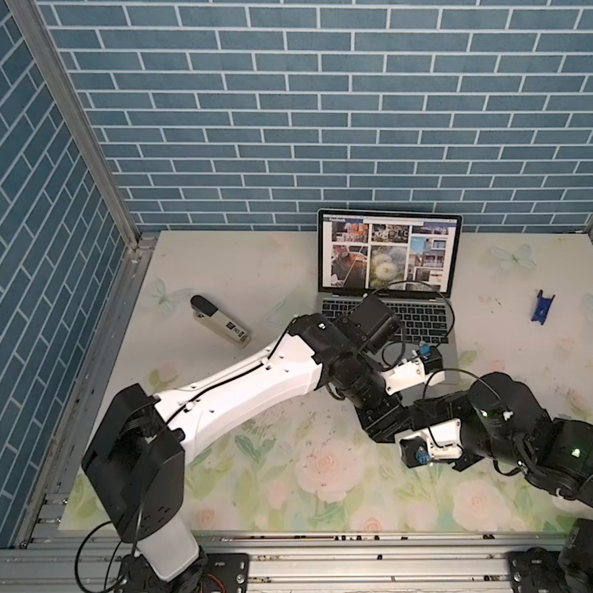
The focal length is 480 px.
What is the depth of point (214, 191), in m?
1.163
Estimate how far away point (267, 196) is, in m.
1.182
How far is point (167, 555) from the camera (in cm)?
58.9
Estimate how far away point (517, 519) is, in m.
0.814
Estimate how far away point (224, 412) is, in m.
0.479
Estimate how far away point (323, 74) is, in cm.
94.0
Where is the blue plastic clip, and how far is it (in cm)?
(544, 303), 108.1 cm
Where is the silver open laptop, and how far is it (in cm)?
(408, 259), 104.9 cm
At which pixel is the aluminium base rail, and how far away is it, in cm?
(292, 574), 77.0 cm
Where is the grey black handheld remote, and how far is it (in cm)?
(204, 310), 102.0 cm
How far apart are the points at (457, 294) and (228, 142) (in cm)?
61.4
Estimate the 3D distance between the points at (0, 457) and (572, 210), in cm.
130.5
